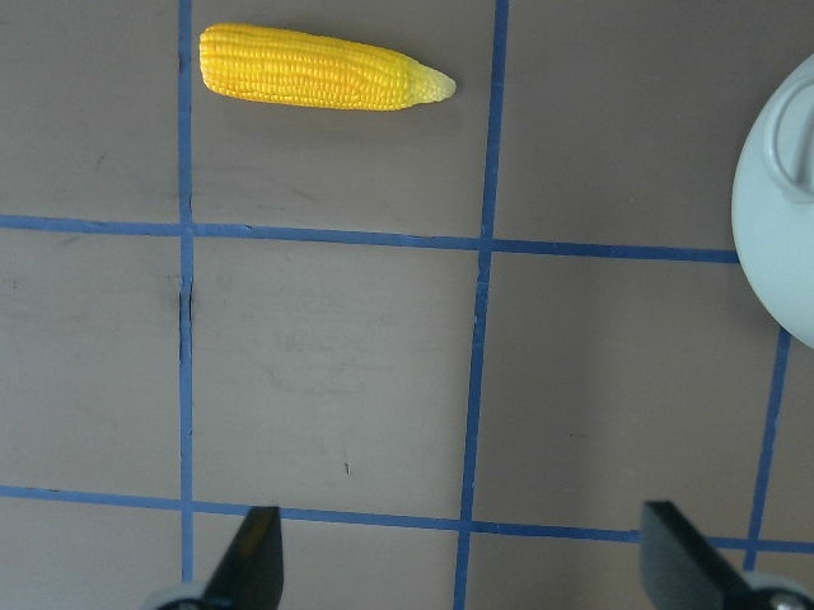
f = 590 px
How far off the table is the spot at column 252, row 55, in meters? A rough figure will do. 0.04
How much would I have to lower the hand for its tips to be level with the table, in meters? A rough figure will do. 0.32
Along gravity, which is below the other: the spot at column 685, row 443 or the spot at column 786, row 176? spot at column 685, row 443
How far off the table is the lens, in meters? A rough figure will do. 0.47
